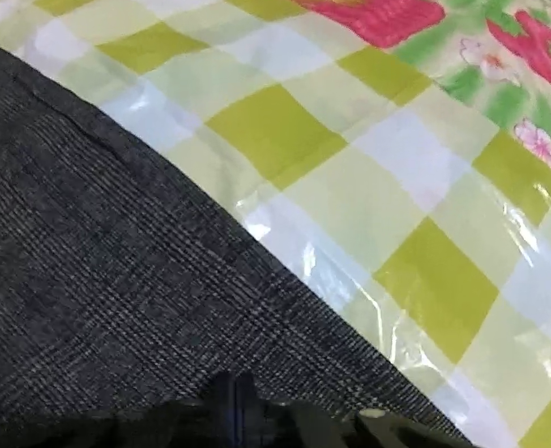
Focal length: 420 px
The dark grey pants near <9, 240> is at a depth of 16.8 centimetres.
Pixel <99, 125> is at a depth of 20.2 centimetres.
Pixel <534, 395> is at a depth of 16.9 centimetres.
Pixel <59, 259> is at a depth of 16.8 centimetres.
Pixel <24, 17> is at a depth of 26.0 centimetres.
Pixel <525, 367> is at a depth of 17.6 centimetres.
